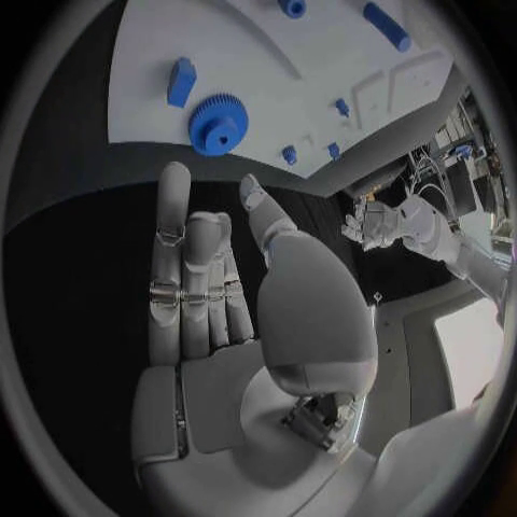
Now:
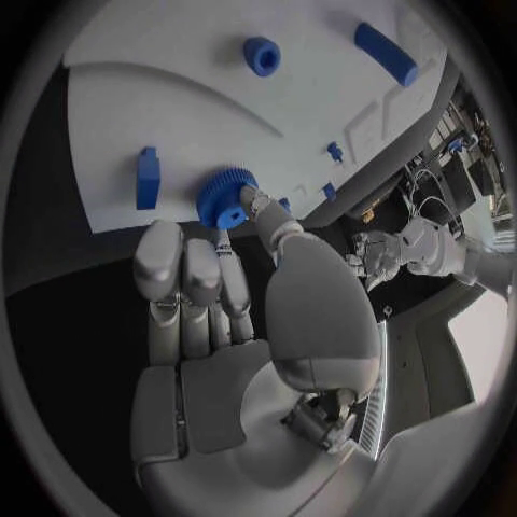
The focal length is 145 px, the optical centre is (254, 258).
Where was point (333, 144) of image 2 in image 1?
[341, 101]
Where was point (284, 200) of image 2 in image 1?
[290, 148]
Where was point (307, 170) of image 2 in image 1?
[316, 121]
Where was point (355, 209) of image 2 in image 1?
[357, 188]
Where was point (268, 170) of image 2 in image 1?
[282, 110]
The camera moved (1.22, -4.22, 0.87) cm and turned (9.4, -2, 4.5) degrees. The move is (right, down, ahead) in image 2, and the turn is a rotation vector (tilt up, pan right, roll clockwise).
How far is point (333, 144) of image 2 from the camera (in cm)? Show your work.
Match in image 1: (341, 101)
Lens distortion: too large to triangulate
Estimated depth ~ 14.0 cm
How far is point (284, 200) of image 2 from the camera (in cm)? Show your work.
Match in image 1: (290, 148)
Lens distortion: too large to triangulate
Estimated depth ~ 21.1 cm
